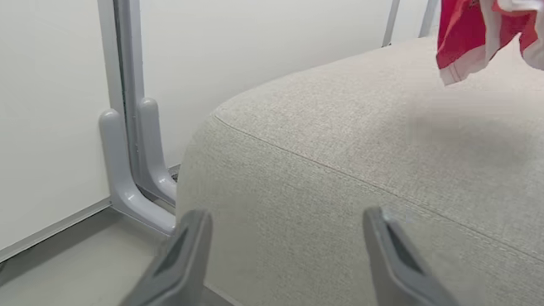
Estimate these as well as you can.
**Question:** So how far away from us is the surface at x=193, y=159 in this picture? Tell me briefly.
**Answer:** Roughly 490 mm.

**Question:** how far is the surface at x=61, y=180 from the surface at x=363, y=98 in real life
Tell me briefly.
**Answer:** ~492 mm

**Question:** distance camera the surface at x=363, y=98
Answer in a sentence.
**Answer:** I'd say 479 mm.

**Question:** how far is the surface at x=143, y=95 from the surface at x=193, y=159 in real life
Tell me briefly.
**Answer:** Best guess: 305 mm.

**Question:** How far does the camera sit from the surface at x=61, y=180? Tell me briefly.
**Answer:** Around 661 mm.

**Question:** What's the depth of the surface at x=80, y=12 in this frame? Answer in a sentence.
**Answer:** The surface at x=80, y=12 sits about 603 mm away.

